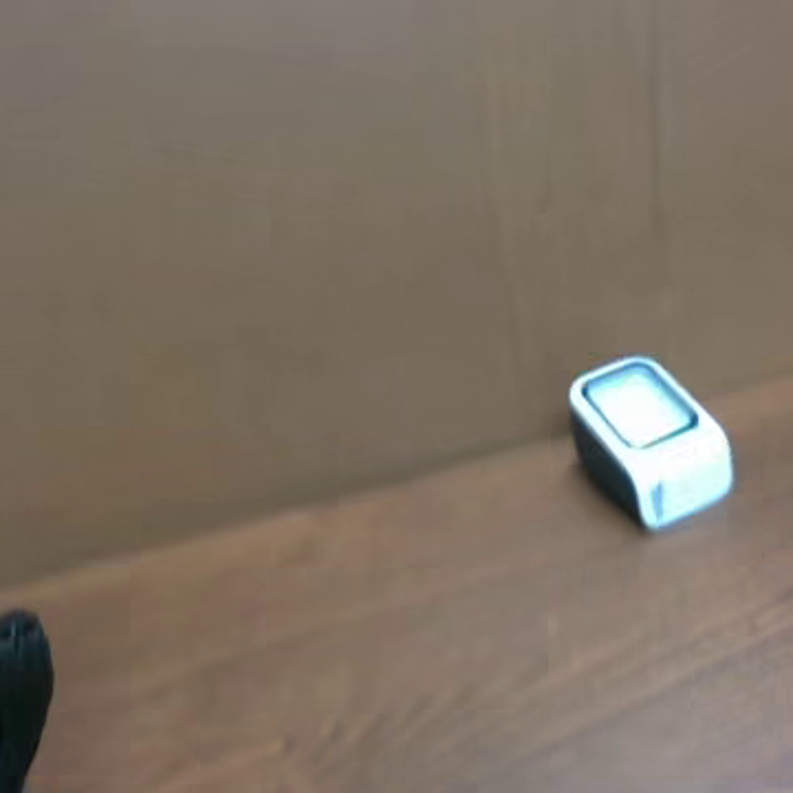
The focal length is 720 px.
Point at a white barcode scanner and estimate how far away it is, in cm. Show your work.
Position in the image: (648, 439)
Edges: (580, 377), (710, 506)
Size in pixels = sqrt((710 - 580)**2 + (506 - 377)**2) = 183 px
Physical size ~ 14.9 cm
Distance = focal length * physical size / size in pixels = 720 * 14.9 / 183 = 58.6 cm
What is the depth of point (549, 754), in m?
0.429
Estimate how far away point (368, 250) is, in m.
0.612
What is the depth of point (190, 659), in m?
0.555
